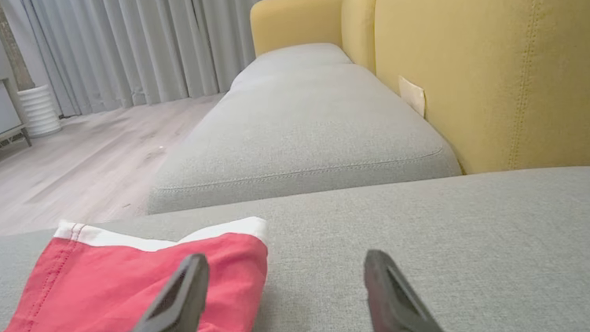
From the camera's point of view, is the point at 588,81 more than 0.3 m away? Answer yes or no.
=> Yes
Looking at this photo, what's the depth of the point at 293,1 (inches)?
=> 109.7 in
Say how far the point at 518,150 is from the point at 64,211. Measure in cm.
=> 159.3 cm
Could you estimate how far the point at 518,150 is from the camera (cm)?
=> 57.7 cm
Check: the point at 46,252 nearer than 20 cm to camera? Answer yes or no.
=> No
